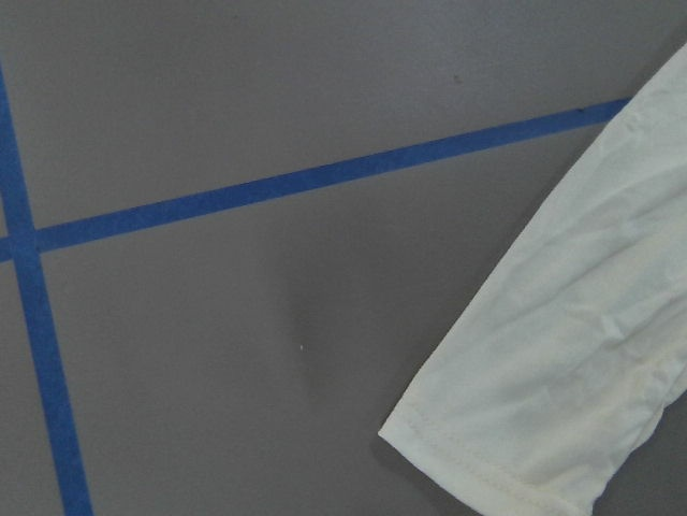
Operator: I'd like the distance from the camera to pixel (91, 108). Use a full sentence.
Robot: Measured from the camera, pixel (91, 108) is 21.5 cm away.
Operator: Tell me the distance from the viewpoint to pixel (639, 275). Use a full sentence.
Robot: From where the picture was taken, pixel (639, 275) is about 24.0 cm away.
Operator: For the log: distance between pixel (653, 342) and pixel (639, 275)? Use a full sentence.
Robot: The direct distance between pixel (653, 342) and pixel (639, 275) works out to 3.2 cm.
